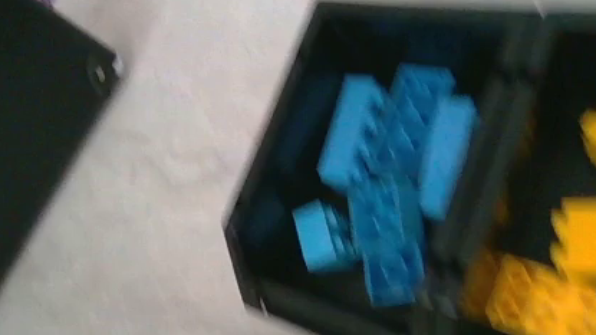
Operator: To crop this photo so the blue brick @ (364, 99) is cut out but the blue lego @ (455, 120) stays in, which side should be trimmed: left or right?
Robot: Left.
Operator: Turning the picture a quarter turn counterclockwise, is the blue brick @ (364, 99) then above or below the blue lego @ (455, 120)?
Robot: Below.
